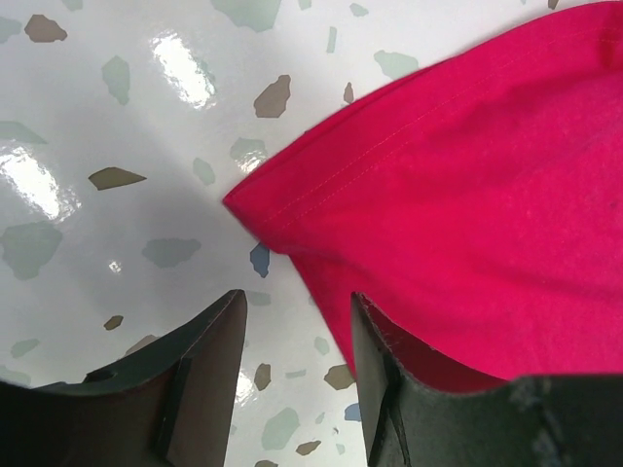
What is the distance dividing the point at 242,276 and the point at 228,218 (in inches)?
1.05

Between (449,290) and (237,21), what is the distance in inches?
6.54

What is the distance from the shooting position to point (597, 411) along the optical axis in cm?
3.2

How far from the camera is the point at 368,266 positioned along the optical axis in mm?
187

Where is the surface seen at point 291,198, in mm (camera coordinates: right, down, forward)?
(-12, -17, 167)

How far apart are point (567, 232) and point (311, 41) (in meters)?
0.194

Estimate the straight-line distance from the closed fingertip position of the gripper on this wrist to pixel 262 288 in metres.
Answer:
0.028

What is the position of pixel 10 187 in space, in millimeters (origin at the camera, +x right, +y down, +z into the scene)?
(-106, -17, 129)

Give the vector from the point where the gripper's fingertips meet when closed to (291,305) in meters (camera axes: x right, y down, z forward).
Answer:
(-0.004, 0.008, 0.030)

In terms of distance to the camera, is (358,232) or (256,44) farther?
(358,232)

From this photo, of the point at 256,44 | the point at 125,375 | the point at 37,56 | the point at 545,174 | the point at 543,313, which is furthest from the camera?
the point at 543,313

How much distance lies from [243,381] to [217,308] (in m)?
0.073

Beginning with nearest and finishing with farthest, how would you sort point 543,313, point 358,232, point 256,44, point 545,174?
point 256,44, point 358,232, point 545,174, point 543,313

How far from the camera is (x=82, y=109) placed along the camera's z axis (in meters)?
0.132

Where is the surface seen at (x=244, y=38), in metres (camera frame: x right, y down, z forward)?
(-0.028, -0.077, 0.147)

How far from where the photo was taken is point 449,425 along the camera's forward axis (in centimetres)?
4.9

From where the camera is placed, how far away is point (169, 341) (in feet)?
0.307

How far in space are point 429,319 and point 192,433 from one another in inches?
6.09

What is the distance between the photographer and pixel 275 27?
0.150 m

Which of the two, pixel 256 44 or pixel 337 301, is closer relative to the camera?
pixel 256 44

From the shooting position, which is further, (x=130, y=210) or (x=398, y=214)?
(x=398, y=214)

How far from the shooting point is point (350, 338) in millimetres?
192

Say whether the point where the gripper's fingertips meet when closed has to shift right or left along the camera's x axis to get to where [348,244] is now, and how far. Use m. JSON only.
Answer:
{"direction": "right", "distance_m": 0.023}

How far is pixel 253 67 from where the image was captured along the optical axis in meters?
0.150

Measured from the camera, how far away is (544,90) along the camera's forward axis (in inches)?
8.10

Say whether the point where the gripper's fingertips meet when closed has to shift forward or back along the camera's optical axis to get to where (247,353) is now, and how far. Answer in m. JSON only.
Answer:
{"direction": "forward", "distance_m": 0.026}

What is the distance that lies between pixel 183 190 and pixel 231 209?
2.0 cm
